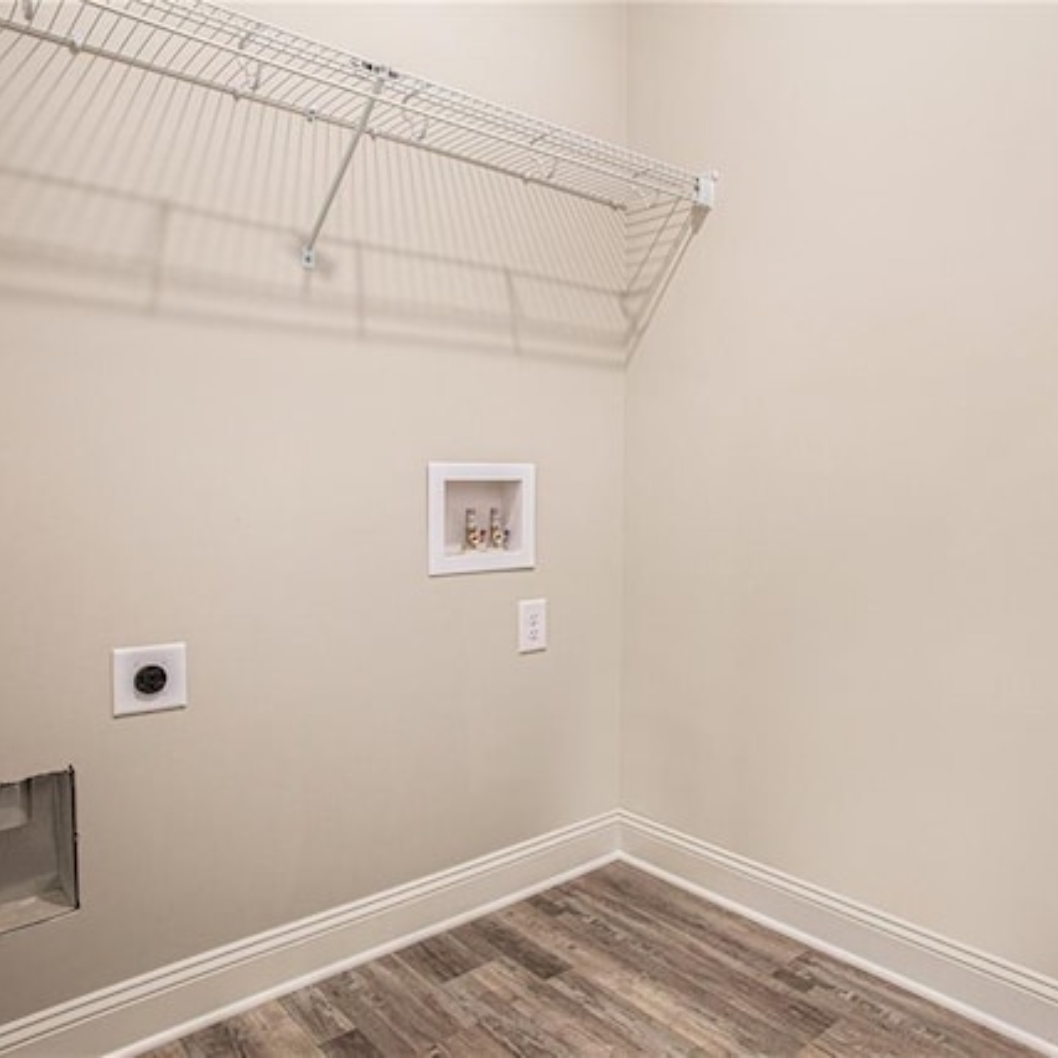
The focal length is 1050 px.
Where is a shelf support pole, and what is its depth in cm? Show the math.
Location: (340, 174)
Opposite edges: (303, 266), (382, 68)
Span in the image = sqrt((382 - 303)^2 + (266 - 68)^2) = 213 px
Physical span: about 34.2 cm
Depth = focal length * physical span / span in the image = 1050 * 34.2 / 213 = 168.6 cm
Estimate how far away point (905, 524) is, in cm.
173.6
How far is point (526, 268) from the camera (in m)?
2.010
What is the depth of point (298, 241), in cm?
168.2
